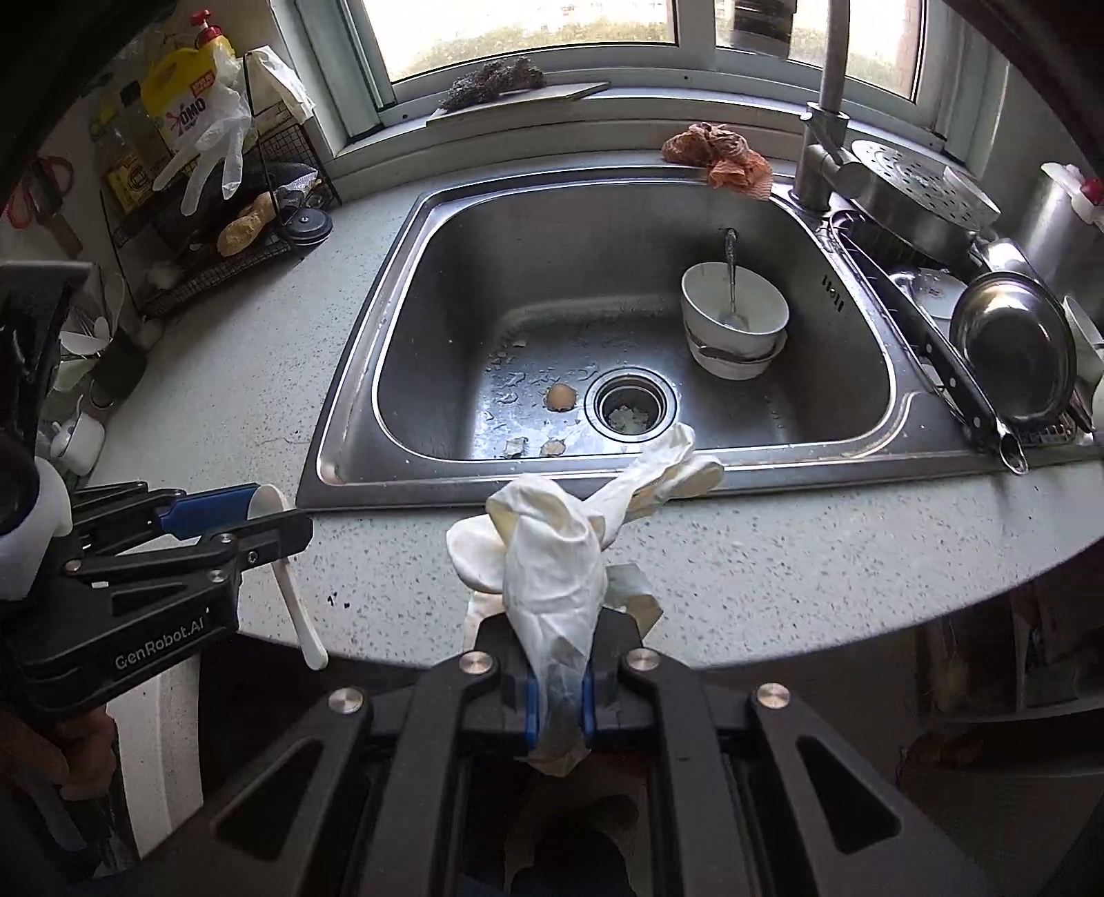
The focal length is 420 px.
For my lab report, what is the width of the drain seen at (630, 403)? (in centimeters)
roughly 10.4 centimeters

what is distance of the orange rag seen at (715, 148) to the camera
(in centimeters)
roughly 33.8 centimeters

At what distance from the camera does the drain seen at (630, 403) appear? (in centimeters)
roughly 48.9 centimeters

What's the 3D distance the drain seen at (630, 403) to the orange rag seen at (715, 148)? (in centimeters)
roughly 32.9 centimeters

